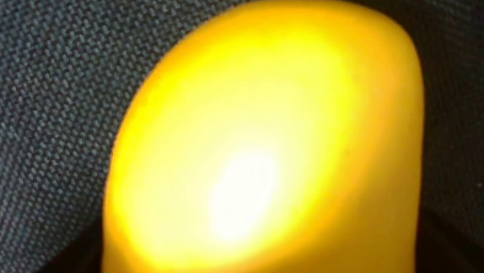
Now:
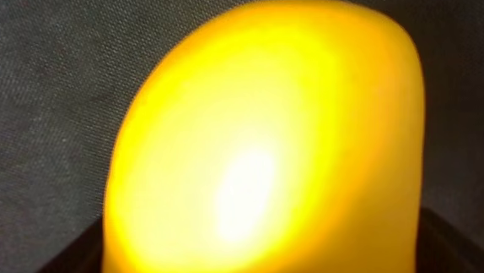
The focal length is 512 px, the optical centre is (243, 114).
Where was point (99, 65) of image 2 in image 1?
[34, 184]
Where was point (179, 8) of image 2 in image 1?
hidden
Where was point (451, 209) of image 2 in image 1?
out of view
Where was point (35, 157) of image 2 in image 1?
out of view
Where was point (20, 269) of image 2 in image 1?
out of view
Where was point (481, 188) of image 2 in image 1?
out of view
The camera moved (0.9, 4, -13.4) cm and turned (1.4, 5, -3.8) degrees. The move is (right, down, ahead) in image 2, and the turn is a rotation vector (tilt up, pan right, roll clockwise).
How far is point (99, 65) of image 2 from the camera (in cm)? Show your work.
Same point in image 1: (34, 184)
Lens distortion: small
Without the rotation = (34, 184) rotated by (-1.4, -5, 3.8) degrees = (-26, 184)
Disparity in x = -26 - 99 = -125 px
Pixels from centre = -26 - 243 = -269 px
Depth = (focal length * move right - pixels from centre * move ahead) / disparity = (512 * 0.9 - (-269) * (-13.4)) / (-125) = (460.8 - 3604.6) / (-125) = -3143.8 / (-125) = 25.2 cm
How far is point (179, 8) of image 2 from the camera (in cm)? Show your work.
Same point in image 1: hidden, so can't triangulate
Estimated depth: about 24.5 cm
